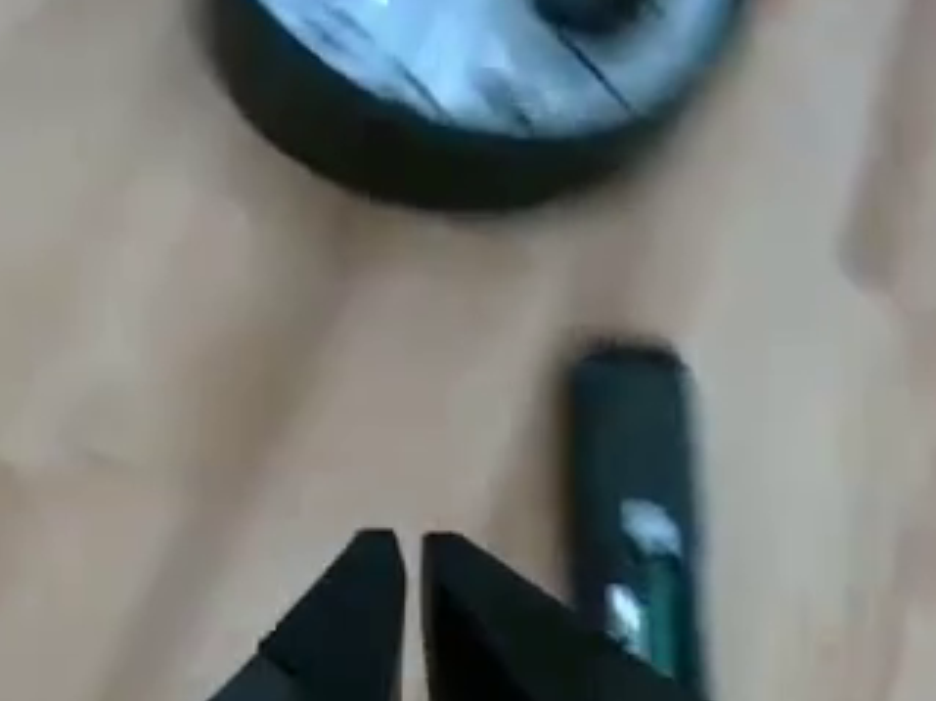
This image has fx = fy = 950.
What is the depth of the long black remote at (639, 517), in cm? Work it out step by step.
Physical size ≈ 4.2 cm
Edges: (567, 521), (696, 515)
Size in the image = √((696 - 567)² + (521 - 515)²) = 129 px
Depth = focal length · physical size / size in the image = 950 · 4.2 / 129 = 30.9 cm
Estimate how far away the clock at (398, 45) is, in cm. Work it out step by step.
Physical size ≈ 19.4 cm
Edges: (209, 45), (726, 45)
Size in the image = 726 - 209 = 517 px
Depth = focal length · physical size / size in the image = 950 · 19.4 / 517 = 35.6 cm
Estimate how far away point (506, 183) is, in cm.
34.2
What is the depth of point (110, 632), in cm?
30.5
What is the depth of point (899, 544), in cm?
34.3
